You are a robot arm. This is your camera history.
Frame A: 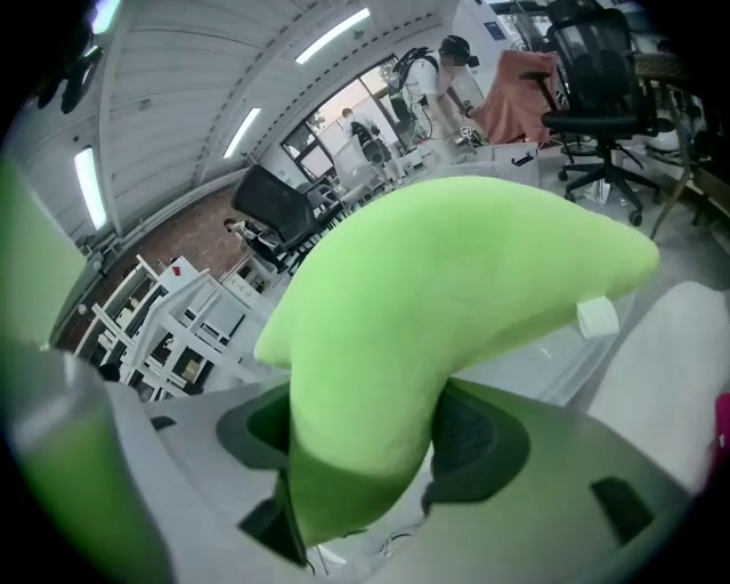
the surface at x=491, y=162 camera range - 69.0 cm
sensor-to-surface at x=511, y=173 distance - 69.7 cm
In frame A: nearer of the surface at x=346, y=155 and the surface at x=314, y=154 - the surface at x=346, y=155
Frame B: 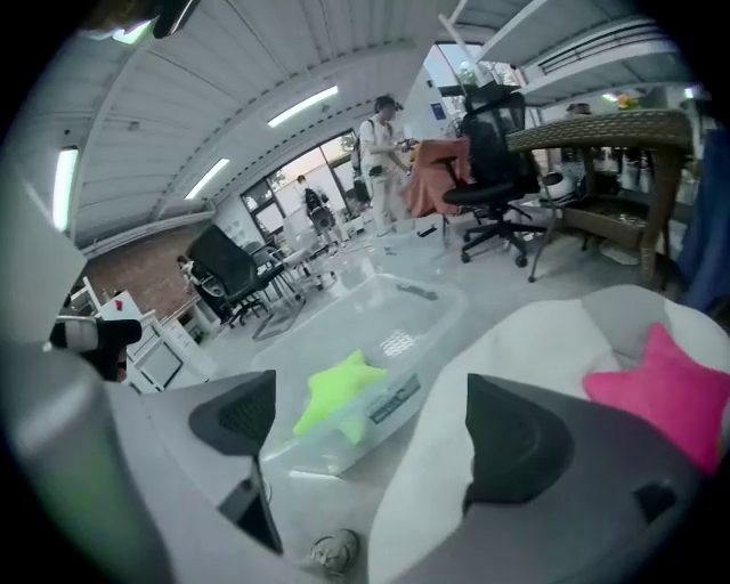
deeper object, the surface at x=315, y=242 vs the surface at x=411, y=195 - the surface at x=315, y=242
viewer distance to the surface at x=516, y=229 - 93.4 cm
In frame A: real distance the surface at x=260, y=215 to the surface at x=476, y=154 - 179.0 cm
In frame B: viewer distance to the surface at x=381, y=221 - 187.5 cm
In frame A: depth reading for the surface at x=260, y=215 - 113.3 cm
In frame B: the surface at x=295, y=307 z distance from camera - 168.2 cm
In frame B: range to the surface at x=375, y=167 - 158.1 cm
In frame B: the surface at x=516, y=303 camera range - 62.7 cm
